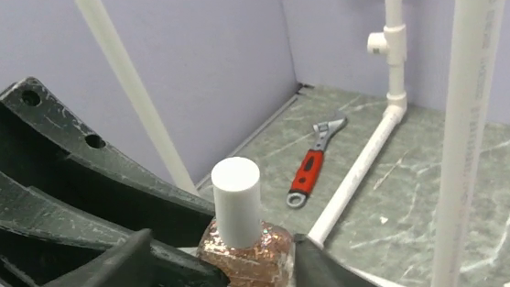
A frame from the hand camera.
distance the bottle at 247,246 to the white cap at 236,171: 3.2 centimeters
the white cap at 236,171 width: 1.5 centimeters
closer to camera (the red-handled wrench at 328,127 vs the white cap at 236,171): the white cap
